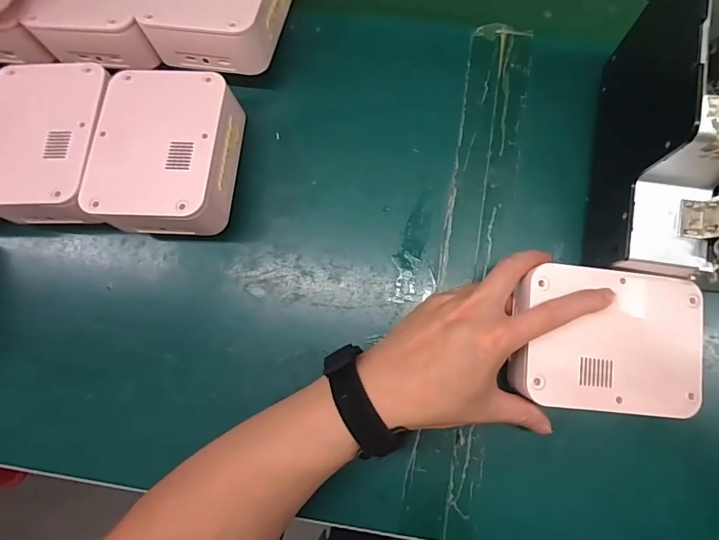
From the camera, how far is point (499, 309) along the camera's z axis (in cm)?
27.4

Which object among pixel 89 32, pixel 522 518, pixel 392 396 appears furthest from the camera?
pixel 89 32

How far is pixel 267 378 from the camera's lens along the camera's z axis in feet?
1.20

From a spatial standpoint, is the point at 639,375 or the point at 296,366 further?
the point at 296,366

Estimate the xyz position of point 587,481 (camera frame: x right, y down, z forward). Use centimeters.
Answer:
(18.6, 17.2, 32.2)

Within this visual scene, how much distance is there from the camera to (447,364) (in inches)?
10.26

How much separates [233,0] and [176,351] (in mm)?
296

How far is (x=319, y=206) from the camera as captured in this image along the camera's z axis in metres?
0.38

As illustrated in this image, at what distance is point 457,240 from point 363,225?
8.3cm

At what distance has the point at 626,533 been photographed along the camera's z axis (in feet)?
1.03

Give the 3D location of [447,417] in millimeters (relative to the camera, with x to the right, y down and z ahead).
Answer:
(58, 95, 267)

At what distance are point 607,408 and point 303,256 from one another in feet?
0.86

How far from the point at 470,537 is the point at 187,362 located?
0.28m

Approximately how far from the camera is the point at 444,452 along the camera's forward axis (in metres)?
0.33

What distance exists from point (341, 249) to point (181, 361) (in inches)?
6.78

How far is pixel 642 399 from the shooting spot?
27.0 centimetres

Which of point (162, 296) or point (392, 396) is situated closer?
point (392, 396)

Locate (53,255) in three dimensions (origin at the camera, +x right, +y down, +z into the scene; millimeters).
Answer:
(-271, -13, 407)

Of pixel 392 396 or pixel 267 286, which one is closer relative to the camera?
pixel 392 396

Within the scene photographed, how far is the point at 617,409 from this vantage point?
0.881ft

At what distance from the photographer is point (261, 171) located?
384 millimetres

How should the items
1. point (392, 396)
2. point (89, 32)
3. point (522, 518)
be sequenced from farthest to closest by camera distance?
point (89, 32), point (522, 518), point (392, 396)

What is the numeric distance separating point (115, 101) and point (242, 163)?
0.340 ft
